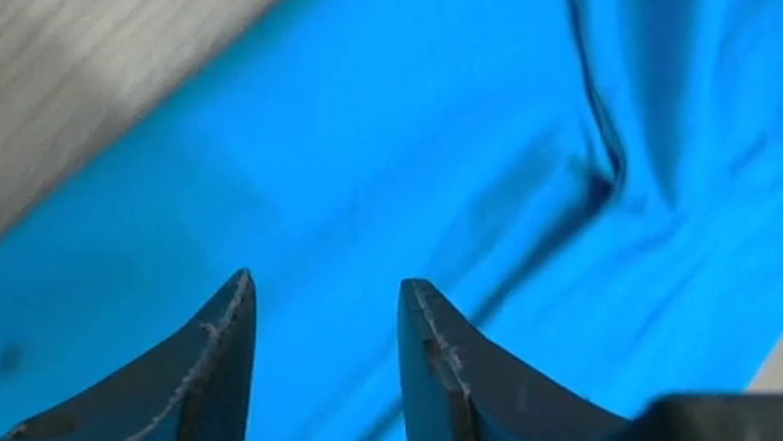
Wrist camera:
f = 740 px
Prompt: what's the forward distance to the blue cloth at <617, 71> from the fingertips along the approach axis
Use a full sentence.
Response: The forward distance from the fingertips along the tool axis to the blue cloth at <617, 71> is 9.8 cm.

Prompt: Does aligning the hand with the blue cloth at <617, 71> involve moving right? (Y/N)
Response: Y

